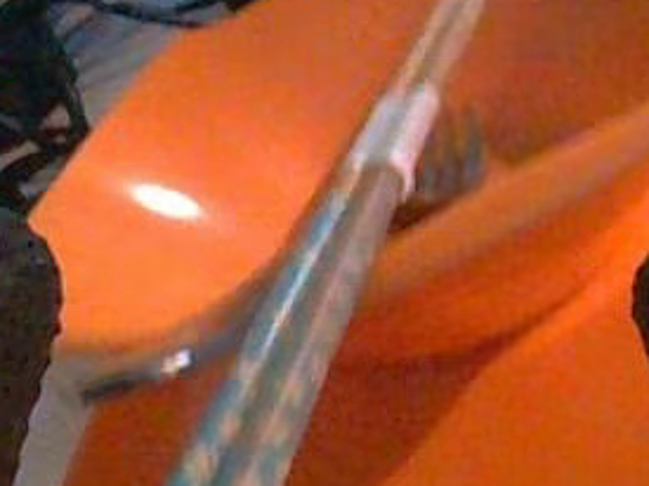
Prompt: how far is the point at (230, 152) from the chopsticks near (312, 312) in real life
I need it in inches.
Response: 6.3 inches

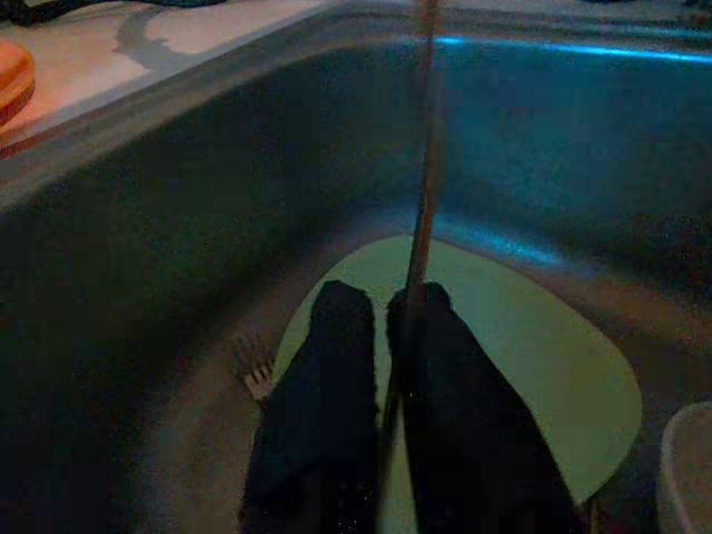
Prompt: how far is the fork near (254, 373) from the point at (225, 290) in real life
I need it in inches.
Response: 2.3 inches

